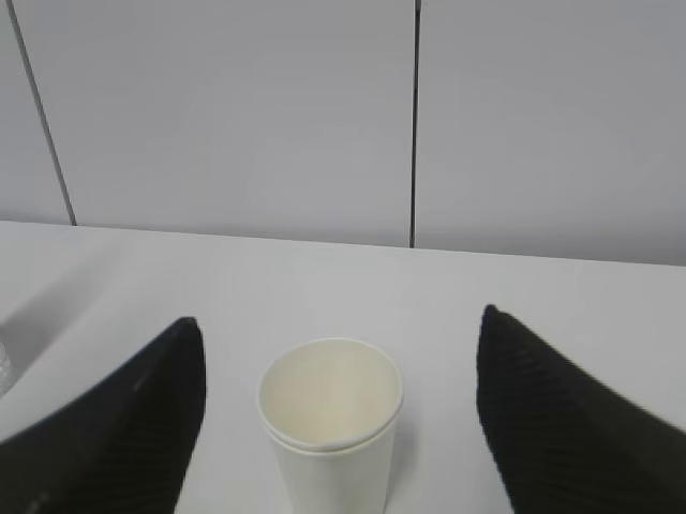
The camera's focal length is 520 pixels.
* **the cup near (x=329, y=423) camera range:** 12 inches.
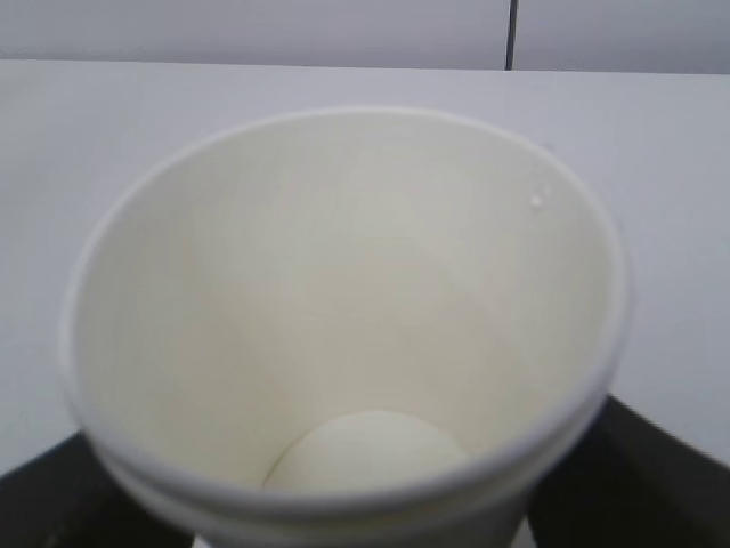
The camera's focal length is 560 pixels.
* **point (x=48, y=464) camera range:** 3 inches.
